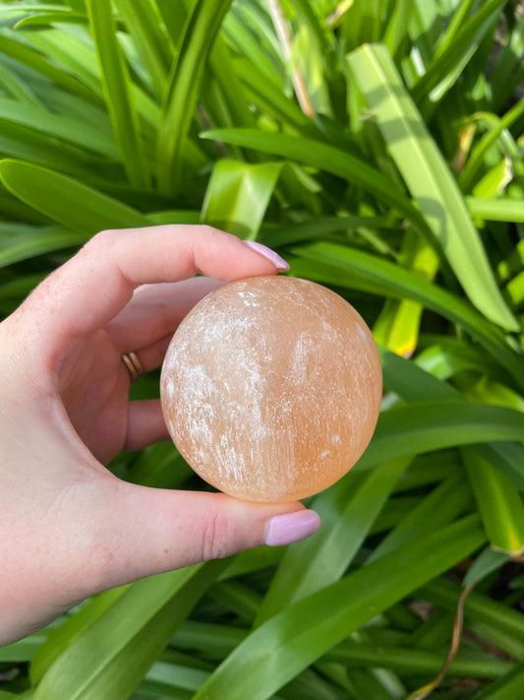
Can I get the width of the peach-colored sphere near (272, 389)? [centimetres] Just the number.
7.0
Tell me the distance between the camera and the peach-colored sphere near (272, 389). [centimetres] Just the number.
23.1
